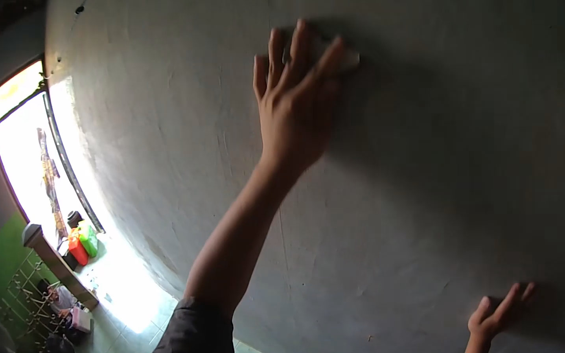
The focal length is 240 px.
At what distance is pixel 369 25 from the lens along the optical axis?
0.20 m

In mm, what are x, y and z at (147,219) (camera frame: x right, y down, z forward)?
(-561, 161, 872)

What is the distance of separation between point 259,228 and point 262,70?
0.644ft

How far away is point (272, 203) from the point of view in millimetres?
296

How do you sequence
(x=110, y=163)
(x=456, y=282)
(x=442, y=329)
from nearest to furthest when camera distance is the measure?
(x=456, y=282) → (x=442, y=329) → (x=110, y=163)

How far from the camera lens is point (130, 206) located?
3.088ft

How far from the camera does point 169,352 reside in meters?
0.20

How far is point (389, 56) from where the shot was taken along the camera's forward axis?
0.20m

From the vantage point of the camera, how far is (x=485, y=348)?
0.25 meters

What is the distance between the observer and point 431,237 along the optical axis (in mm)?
284

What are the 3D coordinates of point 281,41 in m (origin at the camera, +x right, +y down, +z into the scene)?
(-0.007, -0.154, 0.246)

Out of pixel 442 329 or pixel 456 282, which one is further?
pixel 442 329

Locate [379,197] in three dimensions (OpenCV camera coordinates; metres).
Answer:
(0.128, 0.027, 0.300)

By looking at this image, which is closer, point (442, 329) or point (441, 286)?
point (441, 286)

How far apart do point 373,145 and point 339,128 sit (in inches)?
1.74

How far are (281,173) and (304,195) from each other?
98mm

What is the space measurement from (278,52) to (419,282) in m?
0.41

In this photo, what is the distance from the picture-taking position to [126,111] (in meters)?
0.54

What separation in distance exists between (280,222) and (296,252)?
0.08 meters

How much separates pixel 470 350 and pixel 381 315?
0.740ft

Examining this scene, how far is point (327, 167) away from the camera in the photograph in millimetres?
321

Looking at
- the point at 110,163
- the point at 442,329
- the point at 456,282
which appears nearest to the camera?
the point at 456,282
